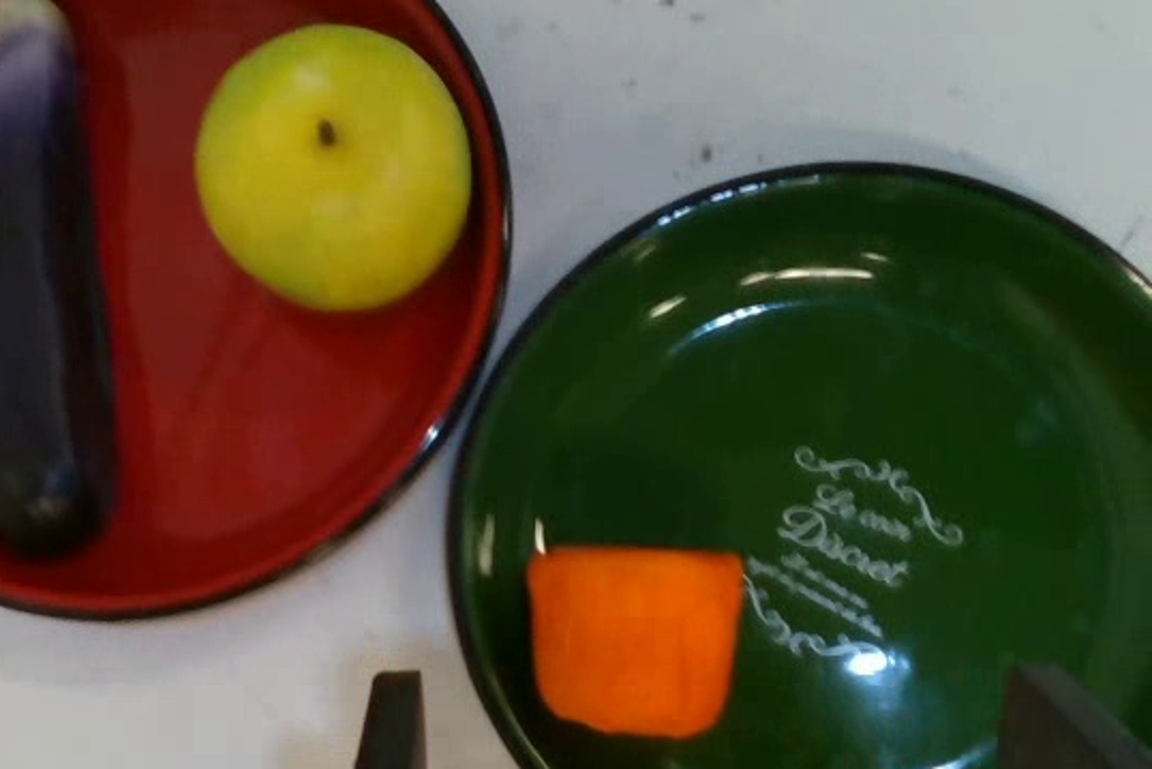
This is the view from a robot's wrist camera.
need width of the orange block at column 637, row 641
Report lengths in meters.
~0.056 m
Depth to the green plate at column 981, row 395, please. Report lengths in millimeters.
~401 mm
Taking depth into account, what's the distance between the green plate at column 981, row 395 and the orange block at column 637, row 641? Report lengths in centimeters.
~14.3 cm
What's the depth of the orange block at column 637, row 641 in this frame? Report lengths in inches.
~13.6 in
